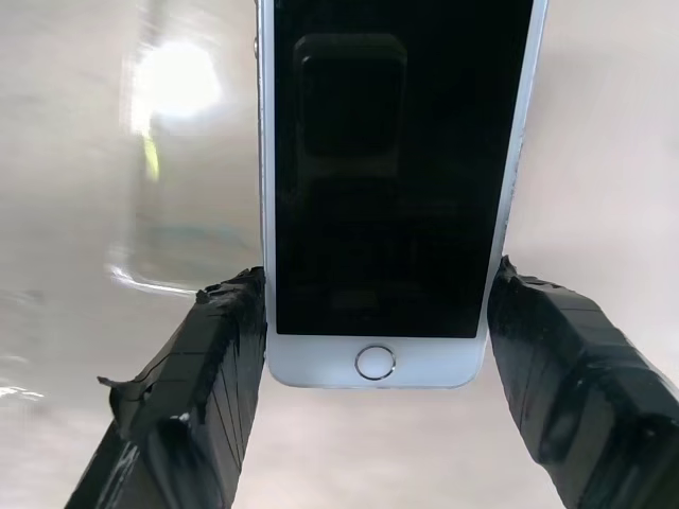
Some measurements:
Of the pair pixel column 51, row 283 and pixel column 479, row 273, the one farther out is pixel column 51, row 283.
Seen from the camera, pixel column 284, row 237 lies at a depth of 9 centimetres.
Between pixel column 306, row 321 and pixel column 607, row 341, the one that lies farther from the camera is pixel column 306, row 321.
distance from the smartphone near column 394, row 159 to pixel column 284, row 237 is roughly 3 centimetres
